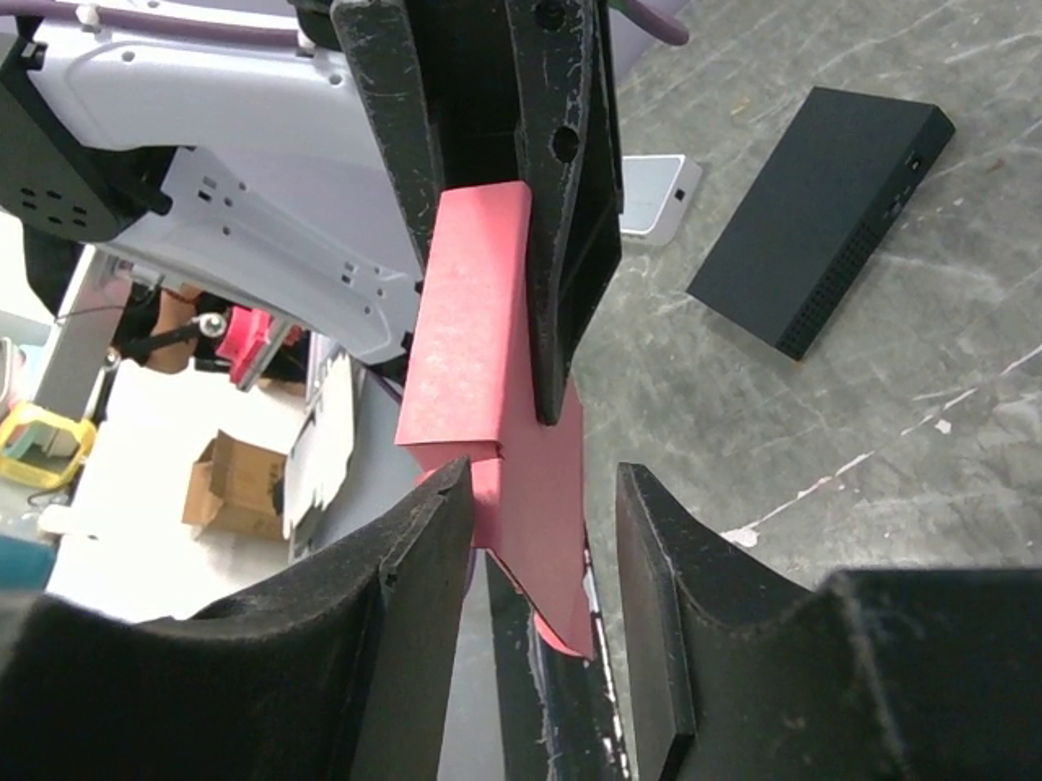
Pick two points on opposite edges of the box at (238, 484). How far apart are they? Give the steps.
True size ~ 34.3 cm
Opposite edges: (232, 530), (244, 443)
Size in the image = sqrt((244 - 232)**2 + (530 - 443)**2) = 88 px
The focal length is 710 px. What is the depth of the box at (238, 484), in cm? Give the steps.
Distance = focal length * true size / size in the image = 710 * 34.3 / 88 = 276.7 cm
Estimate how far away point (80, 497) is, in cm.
265.4
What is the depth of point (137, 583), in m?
2.556
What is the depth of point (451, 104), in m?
0.214
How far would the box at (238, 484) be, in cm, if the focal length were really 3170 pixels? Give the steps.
Distance = focal length * true size / size in the image = 3170 * 34.3 / 88 = 1235.6 cm
